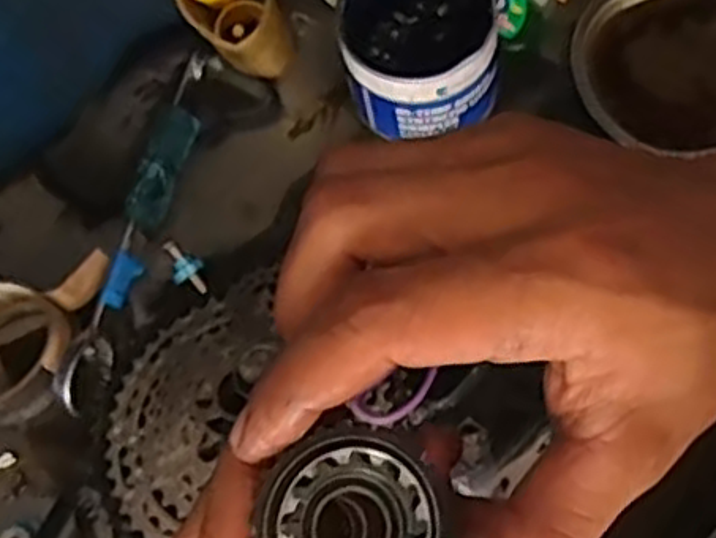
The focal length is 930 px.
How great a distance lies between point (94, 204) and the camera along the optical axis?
0.67 m

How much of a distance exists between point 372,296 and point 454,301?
1.8cm

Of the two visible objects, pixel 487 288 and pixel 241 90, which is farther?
pixel 241 90

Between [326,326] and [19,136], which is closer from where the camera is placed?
[326,326]

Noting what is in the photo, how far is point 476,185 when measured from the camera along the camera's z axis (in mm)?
211

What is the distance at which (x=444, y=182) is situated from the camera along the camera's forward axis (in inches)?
8.32

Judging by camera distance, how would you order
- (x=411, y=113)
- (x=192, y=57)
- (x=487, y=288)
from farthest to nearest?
(x=192, y=57) → (x=411, y=113) → (x=487, y=288)

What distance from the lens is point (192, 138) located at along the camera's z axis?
654 millimetres

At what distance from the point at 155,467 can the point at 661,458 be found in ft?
1.34

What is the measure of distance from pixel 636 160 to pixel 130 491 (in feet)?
1.41

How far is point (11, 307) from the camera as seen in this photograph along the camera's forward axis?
2.059ft

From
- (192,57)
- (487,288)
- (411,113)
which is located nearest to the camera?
(487,288)

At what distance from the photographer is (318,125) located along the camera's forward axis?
2.199ft

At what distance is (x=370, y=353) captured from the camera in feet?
0.65

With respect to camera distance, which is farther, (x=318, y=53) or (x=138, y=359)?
(x=318, y=53)

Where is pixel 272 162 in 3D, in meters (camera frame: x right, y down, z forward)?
(-0.060, -0.077, 0.673)

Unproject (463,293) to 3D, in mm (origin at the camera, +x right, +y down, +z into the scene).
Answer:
(23, 5, 197)

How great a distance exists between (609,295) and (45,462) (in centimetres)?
49.6

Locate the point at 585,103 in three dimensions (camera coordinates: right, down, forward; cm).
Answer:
(15.9, -11.6, 63.6)

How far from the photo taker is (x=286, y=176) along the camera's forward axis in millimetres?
673

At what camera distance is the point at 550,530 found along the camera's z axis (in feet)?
0.71

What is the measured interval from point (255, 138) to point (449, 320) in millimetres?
495

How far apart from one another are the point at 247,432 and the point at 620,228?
3.83 inches
